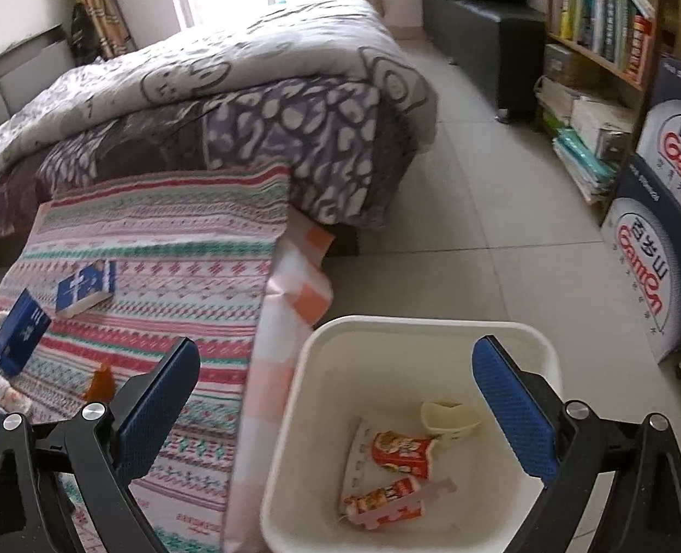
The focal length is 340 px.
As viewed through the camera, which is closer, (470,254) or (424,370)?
(424,370)

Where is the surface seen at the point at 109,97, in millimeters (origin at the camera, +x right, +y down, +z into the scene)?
(-497, -371, 517)

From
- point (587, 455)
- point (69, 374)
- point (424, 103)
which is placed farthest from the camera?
point (424, 103)

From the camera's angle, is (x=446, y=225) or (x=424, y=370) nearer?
(x=424, y=370)

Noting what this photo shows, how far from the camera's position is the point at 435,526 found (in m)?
0.358

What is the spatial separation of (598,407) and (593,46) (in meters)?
0.859

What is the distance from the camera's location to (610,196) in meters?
0.574

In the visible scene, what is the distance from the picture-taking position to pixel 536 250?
0.643 metres

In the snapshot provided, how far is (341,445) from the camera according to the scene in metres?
0.441

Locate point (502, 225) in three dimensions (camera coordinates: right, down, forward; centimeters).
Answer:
(37.2, -11.1, 70.4)

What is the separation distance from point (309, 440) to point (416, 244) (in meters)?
0.510

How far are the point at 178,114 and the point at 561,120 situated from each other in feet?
3.136

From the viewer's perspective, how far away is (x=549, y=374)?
24.1 cm

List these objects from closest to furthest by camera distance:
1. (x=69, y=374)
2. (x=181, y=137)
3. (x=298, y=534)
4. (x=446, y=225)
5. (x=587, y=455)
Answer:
(x=587, y=455)
(x=298, y=534)
(x=69, y=374)
(x=181, y=137)
(x=446, y=225)

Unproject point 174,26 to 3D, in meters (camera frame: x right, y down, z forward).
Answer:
(-1.311, -1.920, 1.851)

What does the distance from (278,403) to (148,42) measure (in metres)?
2.990

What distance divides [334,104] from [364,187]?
134 mm

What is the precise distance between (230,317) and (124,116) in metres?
0.548

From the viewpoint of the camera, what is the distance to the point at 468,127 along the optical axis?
3.256ft

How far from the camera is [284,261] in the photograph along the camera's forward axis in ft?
1.245

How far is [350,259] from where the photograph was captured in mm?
699

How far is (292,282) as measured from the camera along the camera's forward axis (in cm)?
35.8

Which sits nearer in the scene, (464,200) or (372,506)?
(372,506)
